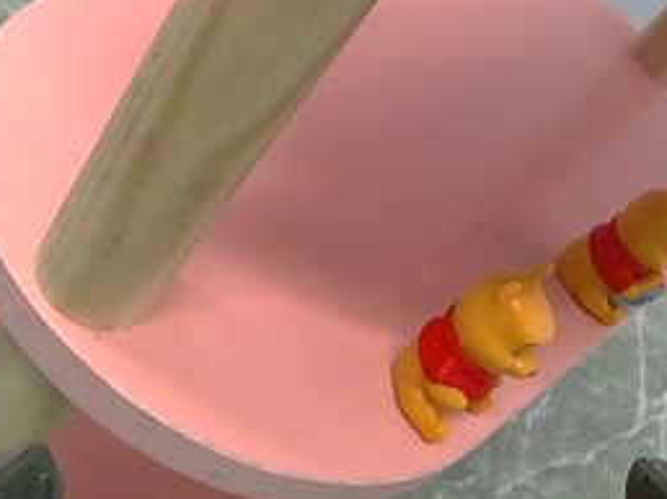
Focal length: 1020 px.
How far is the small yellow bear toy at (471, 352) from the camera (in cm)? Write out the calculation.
Actual span ≈ 4.9 cm
Opposite edges: (400, 404), (546, 298)
Apparent span = √((546 - 400)² + (404 - 298)²) = 180 px
Depth = focal length · actual span / apparent span = 1020 · 4.9 / 180 = 27.8 cm
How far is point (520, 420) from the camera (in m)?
0.615
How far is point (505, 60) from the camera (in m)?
0.423
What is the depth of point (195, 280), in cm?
25.8
